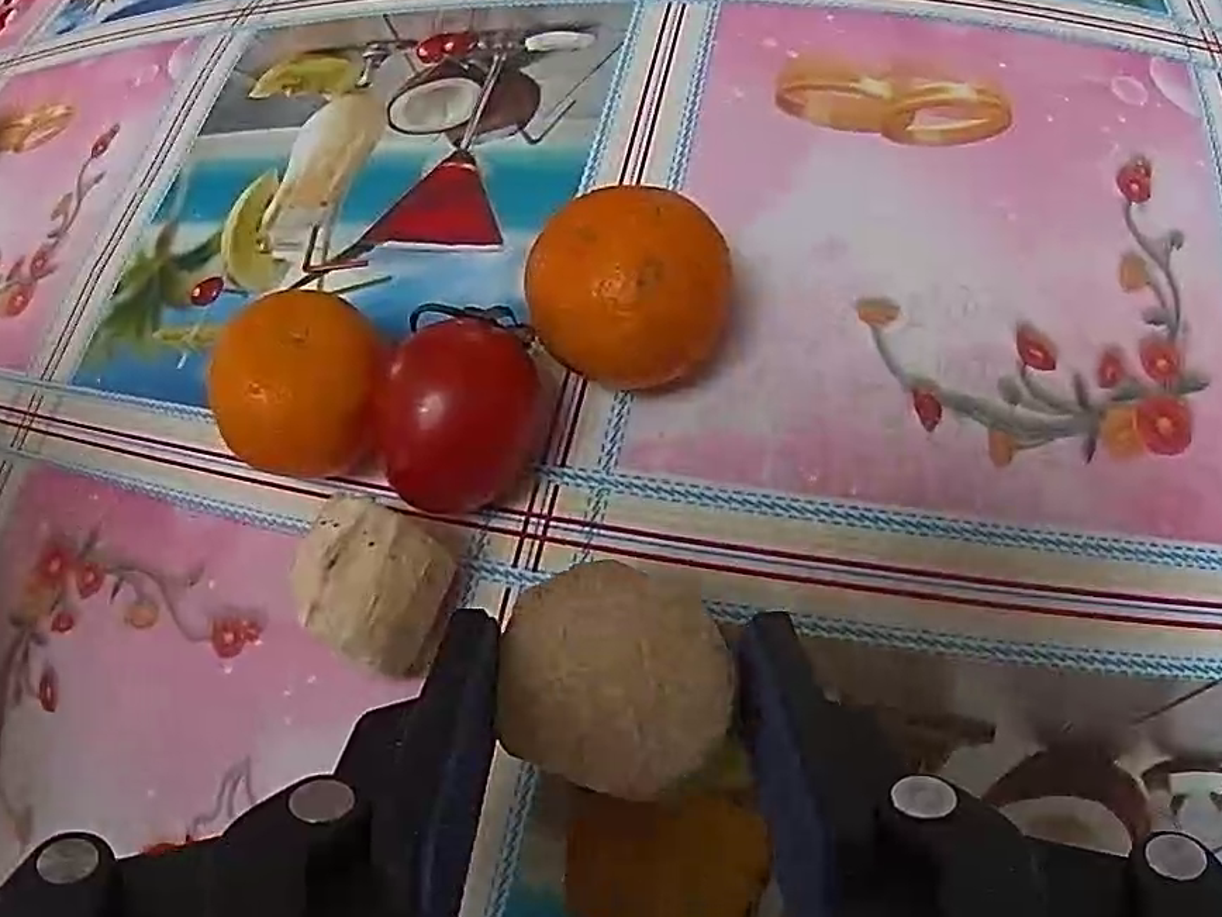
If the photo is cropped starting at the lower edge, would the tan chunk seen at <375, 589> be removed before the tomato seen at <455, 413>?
yes
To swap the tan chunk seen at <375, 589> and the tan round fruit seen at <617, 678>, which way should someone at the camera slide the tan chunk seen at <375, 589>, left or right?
right
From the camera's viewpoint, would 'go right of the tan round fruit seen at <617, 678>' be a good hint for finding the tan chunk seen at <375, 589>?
no
